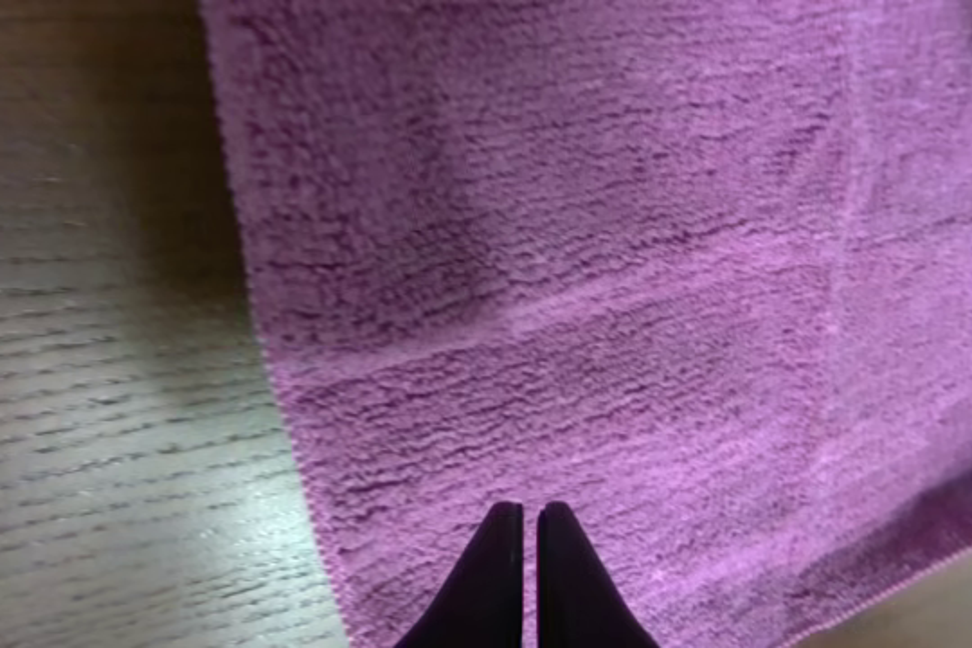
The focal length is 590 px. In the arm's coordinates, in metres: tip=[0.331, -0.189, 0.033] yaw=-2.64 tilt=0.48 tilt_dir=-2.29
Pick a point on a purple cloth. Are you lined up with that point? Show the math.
Purple cloth: at (672, 240)
Going straight down, the gripper lands at: (447, 434)
Error right in the image ≈ 0.055 m
Error up in the image ≈ 0.040 m
Image right, in the arm's axes = (cos(yaw), sin(yaw)) = (cos(-2.64), sin(-2.64)) = (-0.877, -0.481)
Image up, in the arm's axes = (-sin(yaw), cos(yaw)) = (0.481, -0.877)
Move = error right · image right + error up · image up = 0.055 · (-0.877, -0.481) + 0.040 · (0.481, -0.877) = (-0.029, -0.062) m
Target = tip + move = (0.331, -0.189) + (-0.029, -0.062) = (0.302, -0.251) m
Distance to move = √((-0.029)² + (-0.062)²) = 0.068 m
Lined up (within 0.02 m)? 0.068 ≥ 0.02, so no
